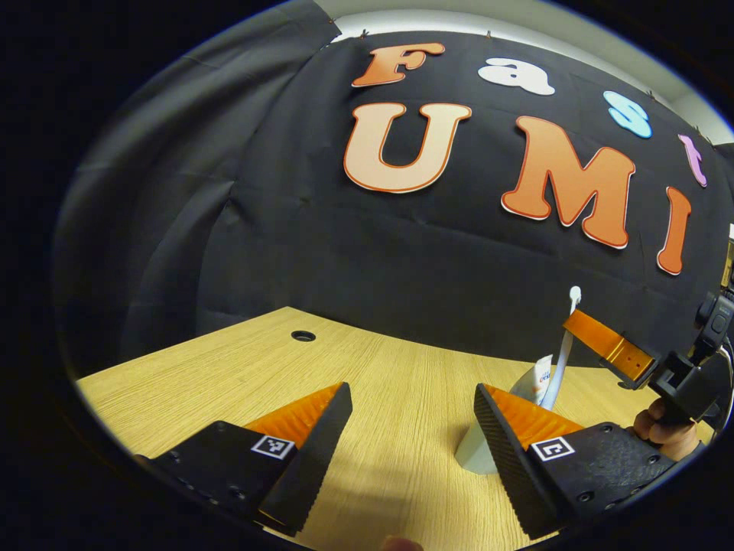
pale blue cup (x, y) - (472,458)
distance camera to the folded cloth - Can't see any folded cloth.
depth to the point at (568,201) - 422 millimetres.
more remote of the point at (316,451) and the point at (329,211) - The point at (329,211).
